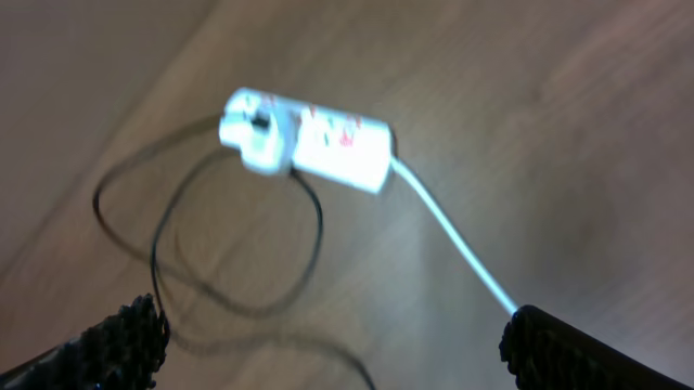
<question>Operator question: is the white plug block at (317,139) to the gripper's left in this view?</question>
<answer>yes</answer>
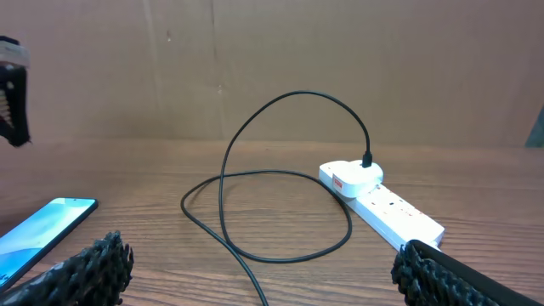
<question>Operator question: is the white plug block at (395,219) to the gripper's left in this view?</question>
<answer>no</answer>
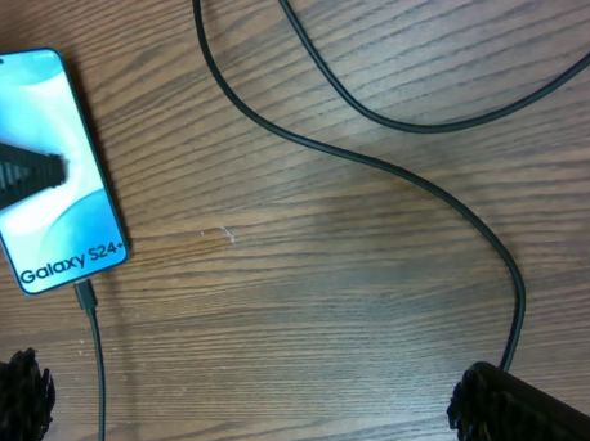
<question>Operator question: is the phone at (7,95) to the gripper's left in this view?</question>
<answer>yes</answer>
